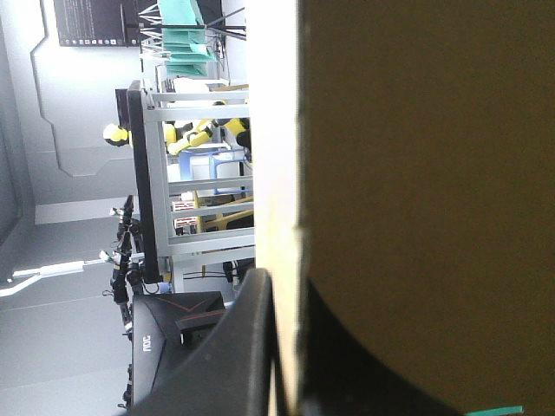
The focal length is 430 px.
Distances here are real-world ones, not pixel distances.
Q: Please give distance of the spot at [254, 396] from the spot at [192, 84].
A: 3.7 m
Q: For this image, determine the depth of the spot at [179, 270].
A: 2.0 m
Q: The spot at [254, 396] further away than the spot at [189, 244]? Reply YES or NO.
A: NO
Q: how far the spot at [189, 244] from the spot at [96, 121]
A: 3.8 m
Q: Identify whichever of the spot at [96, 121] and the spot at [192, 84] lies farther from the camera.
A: The spot at [96, 121]
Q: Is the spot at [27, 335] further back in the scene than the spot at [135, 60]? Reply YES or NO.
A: NO
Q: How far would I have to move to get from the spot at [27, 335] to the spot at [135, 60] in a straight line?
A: 3.0 m
